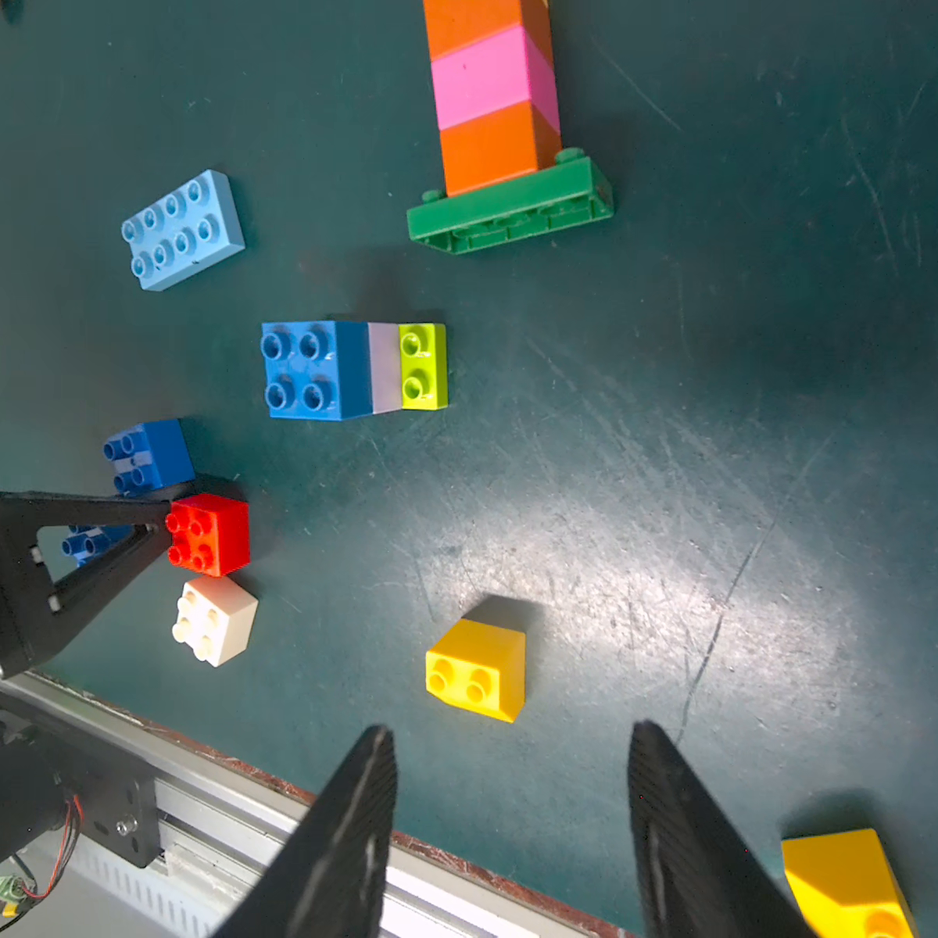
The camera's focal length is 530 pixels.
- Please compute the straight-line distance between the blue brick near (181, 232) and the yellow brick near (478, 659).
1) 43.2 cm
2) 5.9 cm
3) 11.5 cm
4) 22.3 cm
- 4)
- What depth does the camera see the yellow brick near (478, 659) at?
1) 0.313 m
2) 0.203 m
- 2)
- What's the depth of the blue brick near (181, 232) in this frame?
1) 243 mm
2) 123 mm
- 1)
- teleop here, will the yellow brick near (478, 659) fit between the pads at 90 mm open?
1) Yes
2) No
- 1)
